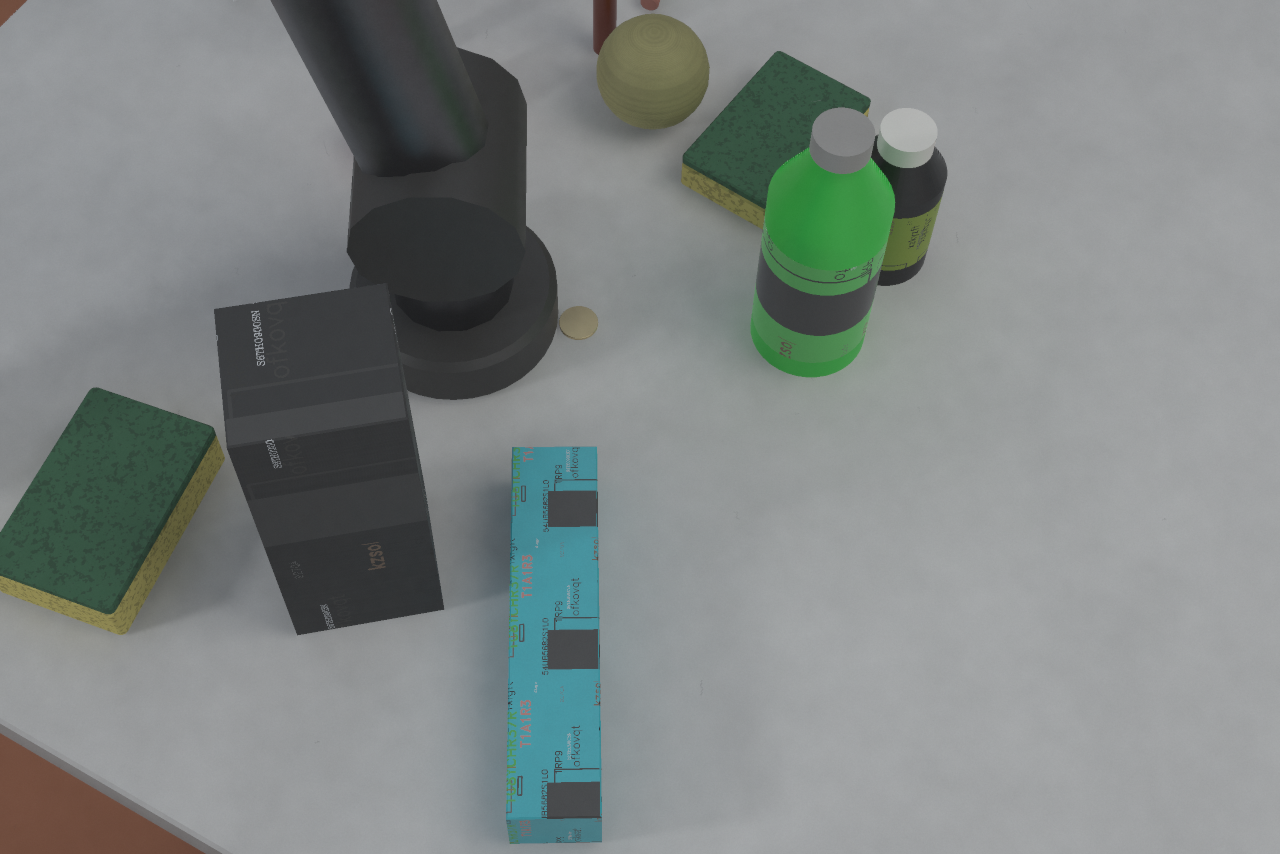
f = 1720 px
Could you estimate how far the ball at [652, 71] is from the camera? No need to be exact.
about 979 millimeters
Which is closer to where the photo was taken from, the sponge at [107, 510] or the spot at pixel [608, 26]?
the sponge at [107, 510]
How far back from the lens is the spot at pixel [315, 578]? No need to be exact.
about 812 millimeters
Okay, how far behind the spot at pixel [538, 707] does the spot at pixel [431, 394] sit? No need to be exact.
about 122 millimeters
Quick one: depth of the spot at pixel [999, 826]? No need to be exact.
about 819 millimeters
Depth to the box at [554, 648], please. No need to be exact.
about 820 millimeters
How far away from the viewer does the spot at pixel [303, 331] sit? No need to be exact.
about 728 millimeters
